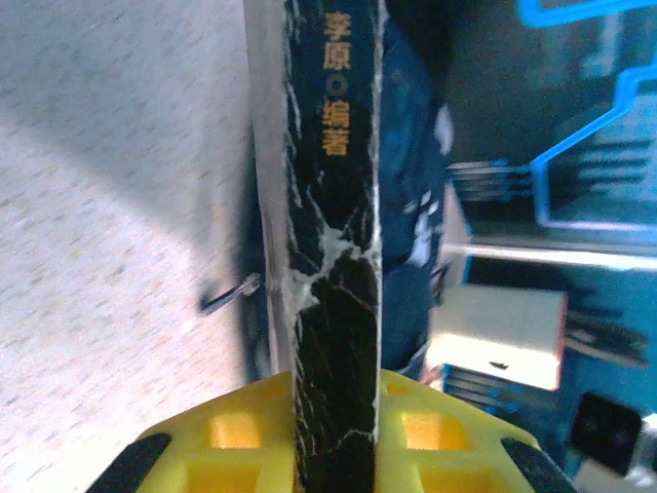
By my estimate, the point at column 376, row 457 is 6.0 centimetres from the camera.
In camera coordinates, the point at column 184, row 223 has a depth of 26.1 centimetres.
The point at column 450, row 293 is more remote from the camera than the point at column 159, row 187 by 48.8 centimetres.
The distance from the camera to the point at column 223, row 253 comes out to 29.1 centimetres.
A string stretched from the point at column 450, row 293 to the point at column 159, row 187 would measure 60.0 centimetres.
